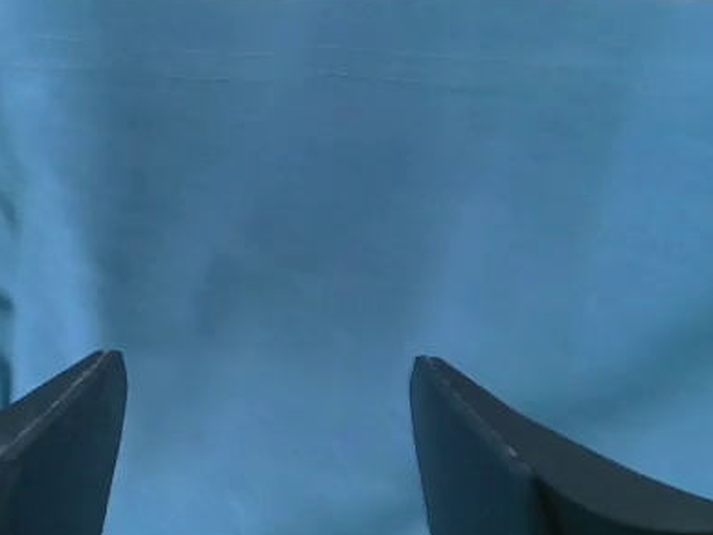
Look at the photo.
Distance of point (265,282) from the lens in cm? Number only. 19.5
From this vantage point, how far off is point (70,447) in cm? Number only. 10.7
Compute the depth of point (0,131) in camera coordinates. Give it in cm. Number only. 18.7
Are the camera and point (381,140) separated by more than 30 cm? Nope
